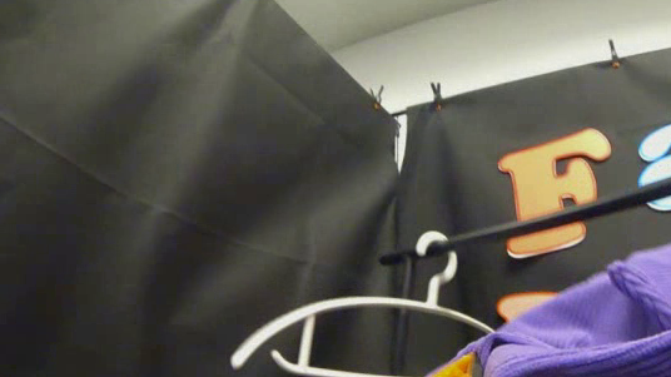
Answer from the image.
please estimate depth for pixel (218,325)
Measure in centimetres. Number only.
60.9

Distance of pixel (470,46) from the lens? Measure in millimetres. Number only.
1931

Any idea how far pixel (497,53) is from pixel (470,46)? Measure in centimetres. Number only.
20.3

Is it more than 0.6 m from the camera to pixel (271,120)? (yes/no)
Yes

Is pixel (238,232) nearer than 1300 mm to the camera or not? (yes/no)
Yes

